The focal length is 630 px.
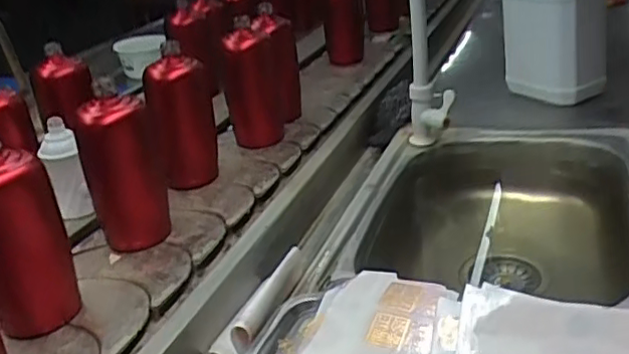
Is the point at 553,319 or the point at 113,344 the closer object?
the point at 553,319

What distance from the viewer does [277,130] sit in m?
1.002

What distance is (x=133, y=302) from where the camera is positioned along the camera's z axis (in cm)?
62.9

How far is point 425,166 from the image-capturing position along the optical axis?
0.938 meters

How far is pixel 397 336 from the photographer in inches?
21.42

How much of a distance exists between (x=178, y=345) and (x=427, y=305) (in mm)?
223

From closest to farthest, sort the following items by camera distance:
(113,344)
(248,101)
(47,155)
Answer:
(113,344)
(47,155)
(248,101)

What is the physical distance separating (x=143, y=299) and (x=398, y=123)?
55.6 centimetres

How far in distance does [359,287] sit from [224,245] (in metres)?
0.185

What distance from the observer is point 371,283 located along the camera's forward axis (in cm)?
60.5

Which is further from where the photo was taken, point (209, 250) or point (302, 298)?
point (209, 250)

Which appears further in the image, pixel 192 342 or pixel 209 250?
pixel 209 250

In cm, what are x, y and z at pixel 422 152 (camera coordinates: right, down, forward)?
(16.1, -3.7, 93.9)

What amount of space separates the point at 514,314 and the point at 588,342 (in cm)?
6.0

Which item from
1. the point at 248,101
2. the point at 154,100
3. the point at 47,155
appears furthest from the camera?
the point at 248,101

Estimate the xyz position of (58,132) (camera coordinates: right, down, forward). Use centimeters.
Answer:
(-31.8, -5.6, 78.2)

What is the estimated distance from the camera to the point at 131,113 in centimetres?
71.3

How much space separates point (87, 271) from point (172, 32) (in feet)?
2.637

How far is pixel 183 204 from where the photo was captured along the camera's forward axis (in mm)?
818

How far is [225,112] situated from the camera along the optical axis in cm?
101.0

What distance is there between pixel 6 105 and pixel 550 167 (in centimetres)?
76.0

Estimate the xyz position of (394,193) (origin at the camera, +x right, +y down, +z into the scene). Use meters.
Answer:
(0.108, 0.022, 0.847)

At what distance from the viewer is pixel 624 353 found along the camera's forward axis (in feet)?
1.560
